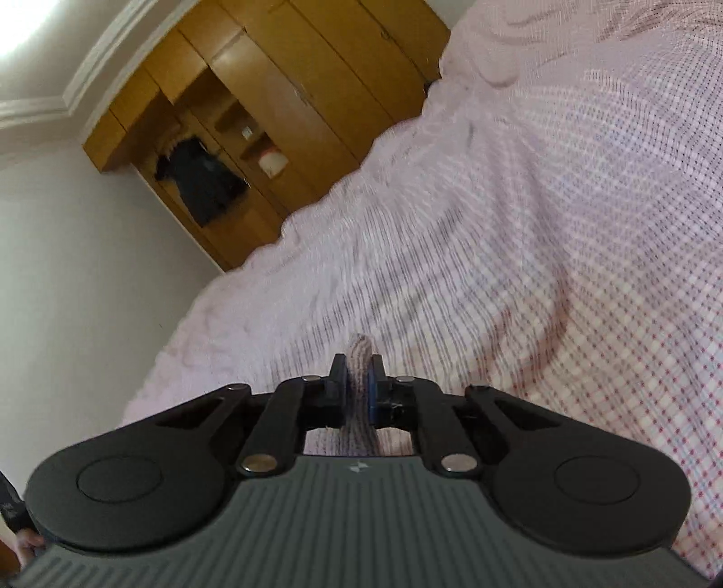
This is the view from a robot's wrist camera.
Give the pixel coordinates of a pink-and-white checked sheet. (564, 225)
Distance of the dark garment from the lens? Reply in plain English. About 328 cm.
